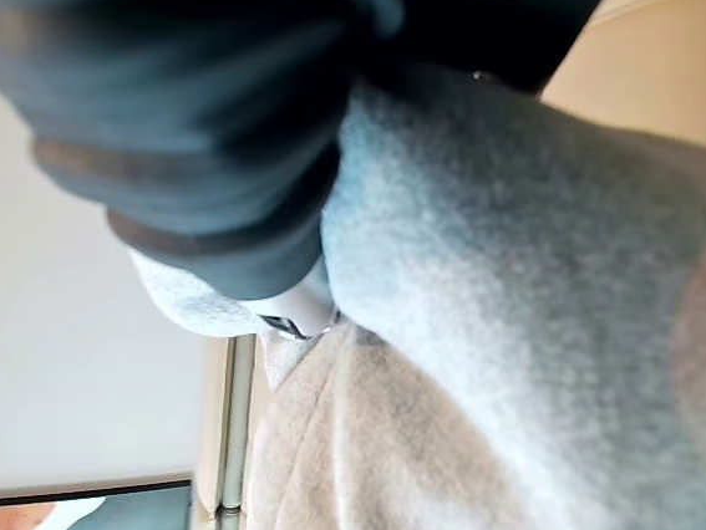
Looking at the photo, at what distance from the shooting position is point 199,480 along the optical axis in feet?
3.01

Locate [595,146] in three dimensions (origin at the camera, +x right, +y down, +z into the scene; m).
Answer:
(0.038, -0.019, 0.064)

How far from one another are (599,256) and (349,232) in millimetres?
45

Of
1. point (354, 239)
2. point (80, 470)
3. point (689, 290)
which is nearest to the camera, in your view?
point (689, 290)

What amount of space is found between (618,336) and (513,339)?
0.62 inches

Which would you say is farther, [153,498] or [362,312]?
[153,498]

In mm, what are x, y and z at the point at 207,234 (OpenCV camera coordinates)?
(-26, -5, 68)

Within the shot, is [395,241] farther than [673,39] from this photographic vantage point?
No

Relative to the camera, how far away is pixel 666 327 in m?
0.06

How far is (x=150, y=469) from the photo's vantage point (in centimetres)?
106.7

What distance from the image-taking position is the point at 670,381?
62mm

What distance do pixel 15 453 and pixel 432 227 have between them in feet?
4.38

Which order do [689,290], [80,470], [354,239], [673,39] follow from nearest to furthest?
[689,290], [354,239], [673,39], [80,470]

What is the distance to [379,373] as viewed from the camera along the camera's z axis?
9.2cm

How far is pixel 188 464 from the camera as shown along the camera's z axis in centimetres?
110.2

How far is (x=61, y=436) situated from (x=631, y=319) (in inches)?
51.25

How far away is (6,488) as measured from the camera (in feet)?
3.11

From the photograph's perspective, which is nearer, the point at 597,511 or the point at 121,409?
the point at 597,511

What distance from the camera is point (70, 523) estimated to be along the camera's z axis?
0.99 m

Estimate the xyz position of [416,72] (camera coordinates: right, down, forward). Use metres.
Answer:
(0.011, -0.033, 0.070)

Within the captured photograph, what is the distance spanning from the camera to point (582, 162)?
0.06 metres

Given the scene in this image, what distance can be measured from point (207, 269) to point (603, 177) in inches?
2.67

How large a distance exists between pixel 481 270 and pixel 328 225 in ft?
0.11
